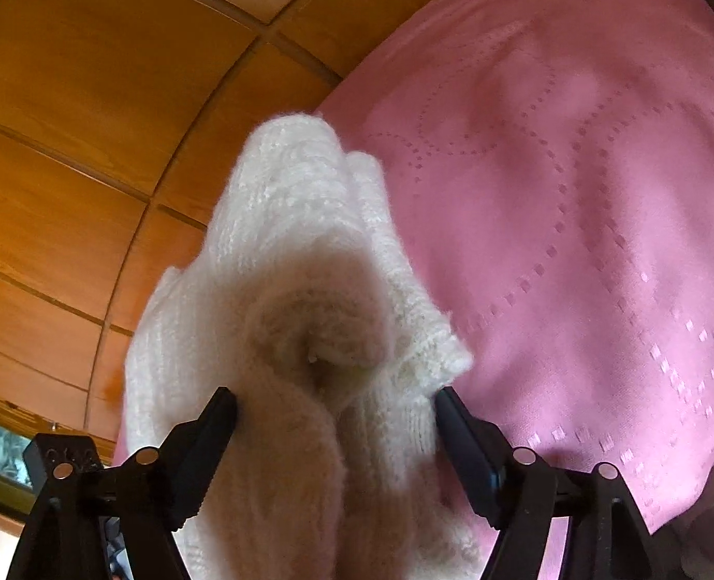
depth from camera for the spot at pixel (175,475)
1) 0.060 metres 2) 0.029 metres 3) 0.042 metres 4) 0.086 metres

1) 0.060 metres

Tell me the distance from the viewpoint to the pink bed cover at (595,224).
1) 0.180 metres 2) 0.040 metres 3) 0.085 metres

3) 0.085 metres

Of the spot at pixel (578,348) and the spot at pixel (239,147), which sits deeper in the scene?
1) the spot at pixel (578,348) 2) the spot at pixel (239,147)

2) the spot at pixel (239,147)

In terms of distance to the camera, which is greater: the spot at pixel (335,165) or the spot at pixel (340,102)?
1) the spot at pixel (335,165) 2) the spot at pixel (340,102)

2) the spot at pixel (340,102)

More than 0.09 metres between the camera and the spot at pixel (320,165)?
1) Yes 2) No

1) Yes

